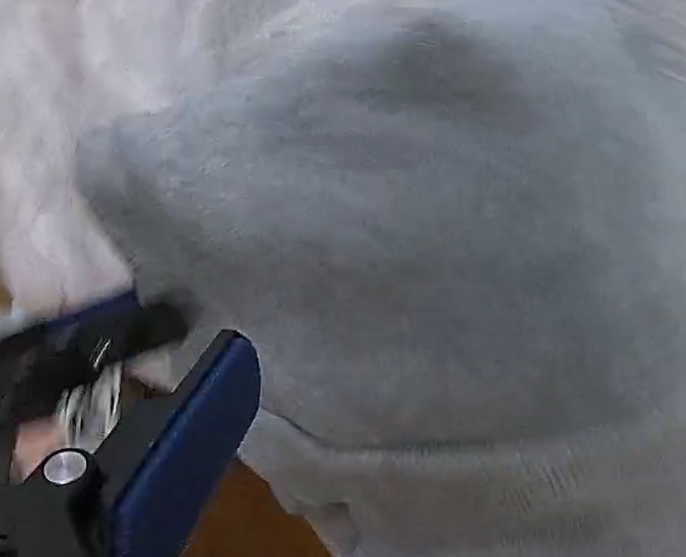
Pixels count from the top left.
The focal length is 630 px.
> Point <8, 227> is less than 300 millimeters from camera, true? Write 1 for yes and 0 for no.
0
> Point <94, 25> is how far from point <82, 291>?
264 millimeters.
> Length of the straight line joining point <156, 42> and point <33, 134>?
296 millimeters.
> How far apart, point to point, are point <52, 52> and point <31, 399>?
438 millimeters.
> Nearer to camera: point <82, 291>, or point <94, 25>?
Point <94, 25>.
